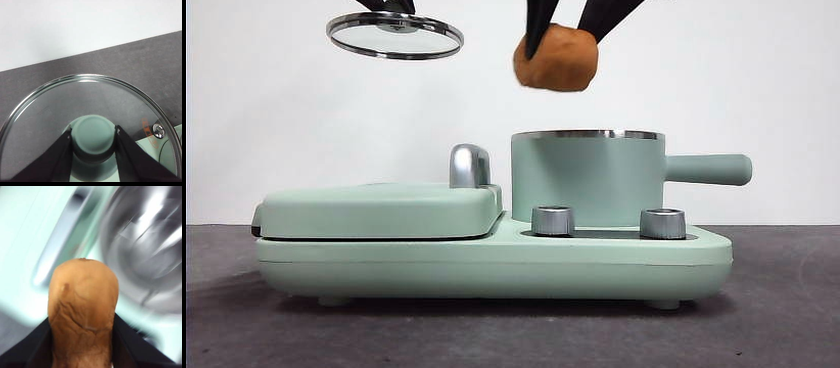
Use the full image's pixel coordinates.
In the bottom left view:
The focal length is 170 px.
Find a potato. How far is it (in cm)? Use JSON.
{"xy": [82, 307], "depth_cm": 7.9}
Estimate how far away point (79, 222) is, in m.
0.227
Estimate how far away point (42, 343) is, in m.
0.083
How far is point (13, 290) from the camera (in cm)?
25.1
